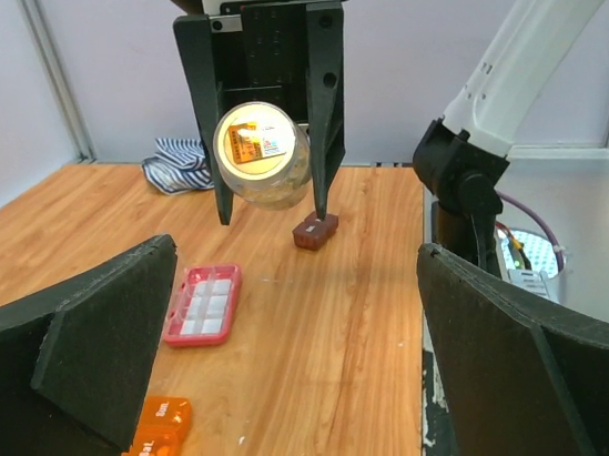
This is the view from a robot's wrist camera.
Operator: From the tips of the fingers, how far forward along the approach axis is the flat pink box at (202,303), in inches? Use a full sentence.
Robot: Projected onto the approach axis, the distance from the fingertips to the flat pink box at (202,303) comes to 5.1 inches.
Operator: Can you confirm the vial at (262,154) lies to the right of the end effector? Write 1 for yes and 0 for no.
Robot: 0
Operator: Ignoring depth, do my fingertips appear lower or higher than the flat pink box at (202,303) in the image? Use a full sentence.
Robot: In the image, the fingertips appear higher than the flat pink box at (202,303).
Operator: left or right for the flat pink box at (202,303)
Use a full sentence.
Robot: To grasp the flat pink box at (202,303), the jaws have to slide left.
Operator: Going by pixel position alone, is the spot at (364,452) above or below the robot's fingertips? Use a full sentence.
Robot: In the frame, the spot at (364,452) is below the robot's fingertips.
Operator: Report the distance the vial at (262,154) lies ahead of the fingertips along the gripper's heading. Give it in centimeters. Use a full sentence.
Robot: Along the tool axis, the vial at (262,154) sits beyond the tool tip by 6.0 centimeters.
